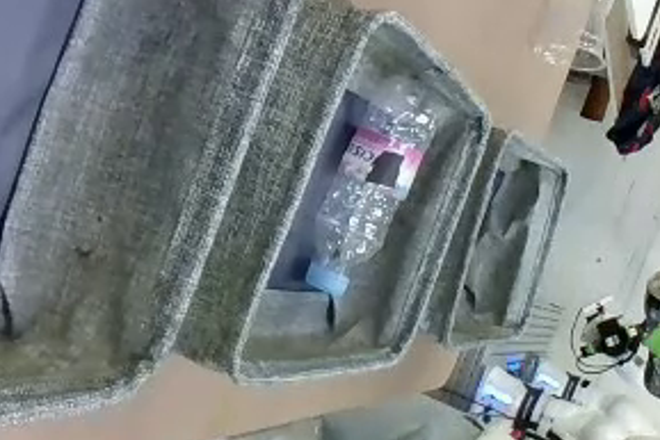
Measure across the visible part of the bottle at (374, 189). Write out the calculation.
Physical size ~ 5.1 cm
Opposite edges: (338, 172), (400, 202)
Apparent size = sqrt((400 - 338)**2 + (202 - 172)**2) = 69 px
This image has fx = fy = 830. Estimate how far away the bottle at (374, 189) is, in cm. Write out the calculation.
Depth = focal length * physical size / apparent size = 830 * 5.1 / 69 = 61.3 cm
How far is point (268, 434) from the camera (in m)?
1.015
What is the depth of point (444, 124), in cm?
66.5
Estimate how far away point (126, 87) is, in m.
0.357
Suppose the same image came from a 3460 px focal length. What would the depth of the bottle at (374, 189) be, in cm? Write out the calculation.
Depth = focal length * physical size / apparent size = 3460 * 5.1 / 69 = 255.7 cm
